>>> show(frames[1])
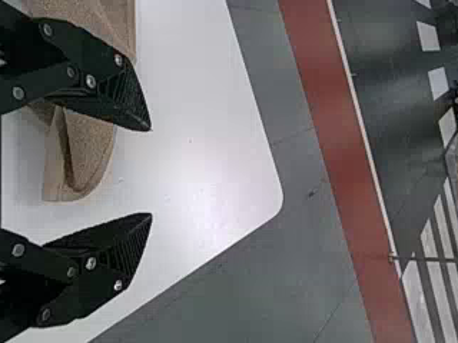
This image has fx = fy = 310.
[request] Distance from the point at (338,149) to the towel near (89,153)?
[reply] I get 7.8 ft.
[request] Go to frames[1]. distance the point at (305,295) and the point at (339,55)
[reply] About 6.8 ft, straight-line.
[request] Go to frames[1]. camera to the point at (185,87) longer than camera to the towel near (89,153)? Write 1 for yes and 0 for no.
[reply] 1
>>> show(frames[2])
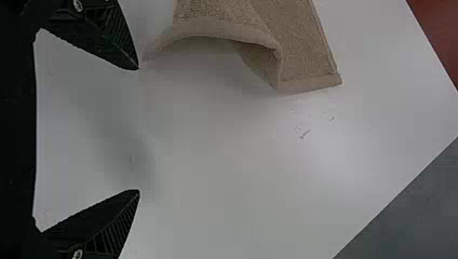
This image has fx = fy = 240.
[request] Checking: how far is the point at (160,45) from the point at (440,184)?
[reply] Straight line: 6.5 ft.
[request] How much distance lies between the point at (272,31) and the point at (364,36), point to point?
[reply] I'd say 0.5 ft.
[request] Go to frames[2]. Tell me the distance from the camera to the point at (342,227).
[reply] 0.9 ft, roughly.
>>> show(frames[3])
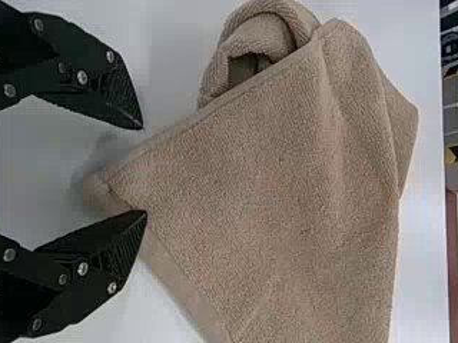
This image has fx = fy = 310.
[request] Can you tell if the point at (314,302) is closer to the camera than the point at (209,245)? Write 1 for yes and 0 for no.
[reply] 0
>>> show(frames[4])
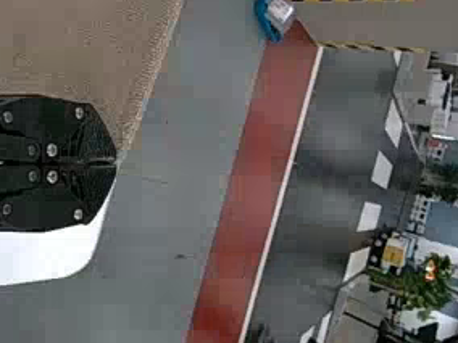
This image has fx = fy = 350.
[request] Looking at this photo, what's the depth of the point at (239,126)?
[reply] Maybe 7.3 ft.
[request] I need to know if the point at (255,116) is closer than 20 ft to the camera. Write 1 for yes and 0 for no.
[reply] 1
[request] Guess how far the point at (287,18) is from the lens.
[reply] Somewhere near 6.8 ft.
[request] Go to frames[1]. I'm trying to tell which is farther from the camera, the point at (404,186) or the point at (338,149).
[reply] I'd go with the point at (404,186).
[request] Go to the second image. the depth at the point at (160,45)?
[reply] Close to 0.8 ft.
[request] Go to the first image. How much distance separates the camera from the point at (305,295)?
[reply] The point at (305,295) sits about 6.2 ft away.
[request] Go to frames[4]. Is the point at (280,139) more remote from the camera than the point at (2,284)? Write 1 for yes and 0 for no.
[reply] 1
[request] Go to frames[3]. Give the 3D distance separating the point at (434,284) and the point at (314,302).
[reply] Straight line: 0.9 ft.
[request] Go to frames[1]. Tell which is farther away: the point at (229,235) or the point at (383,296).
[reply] the point at (383,296)
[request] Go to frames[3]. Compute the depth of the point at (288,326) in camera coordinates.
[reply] It's 0.8 ft away.
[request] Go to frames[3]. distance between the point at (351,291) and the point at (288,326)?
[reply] That's roughly 0.2 ft.
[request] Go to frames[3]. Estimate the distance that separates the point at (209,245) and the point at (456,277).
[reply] About 9.5 ft, straight-line.
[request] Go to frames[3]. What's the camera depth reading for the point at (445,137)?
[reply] It's about 6.4 ft away.
